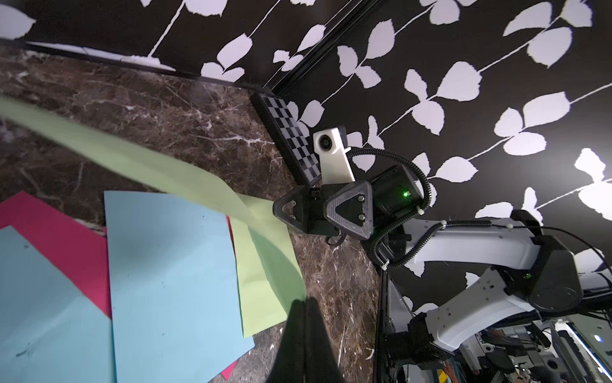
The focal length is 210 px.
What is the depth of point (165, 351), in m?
0.218
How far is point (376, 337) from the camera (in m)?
0.553
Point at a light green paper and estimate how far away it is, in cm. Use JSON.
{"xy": [262, 311], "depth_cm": 32.6}
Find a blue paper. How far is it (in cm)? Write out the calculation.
Pixel: (177, 323)
Endpoints: (111, 289), (236, 281)
Size in pixels = √((236 - 111)² + (289 - 281)²) = 125 px
Physical size ≈ 14.2 cm
Distance = focal length × physical size / size in pixels = 210 × 14.2 / 125 = 23.9 cm
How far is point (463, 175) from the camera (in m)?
0.676
